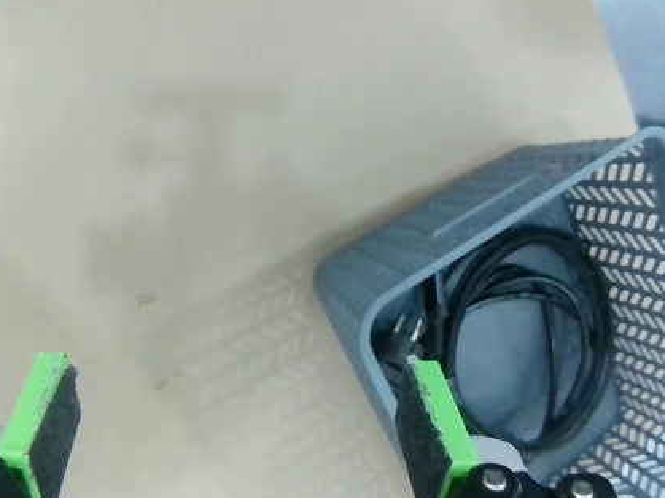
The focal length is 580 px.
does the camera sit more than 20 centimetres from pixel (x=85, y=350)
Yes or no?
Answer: yes
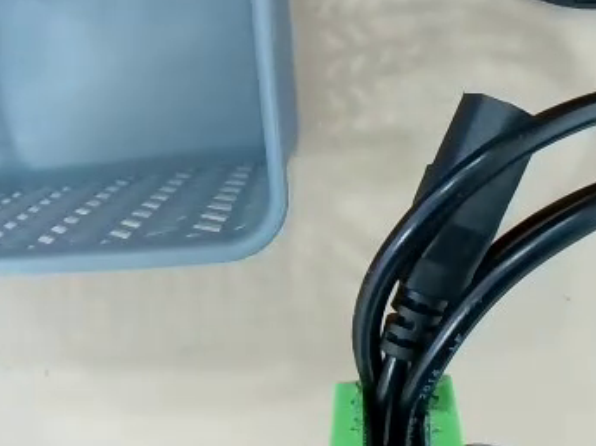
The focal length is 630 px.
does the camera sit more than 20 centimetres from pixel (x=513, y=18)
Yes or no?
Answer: yes
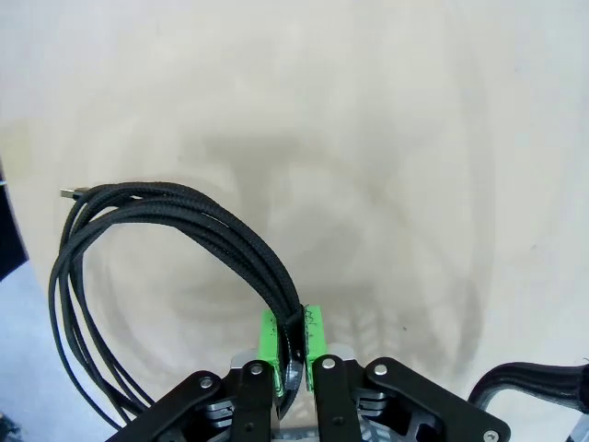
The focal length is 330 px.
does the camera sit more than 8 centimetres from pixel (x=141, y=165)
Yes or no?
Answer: yes
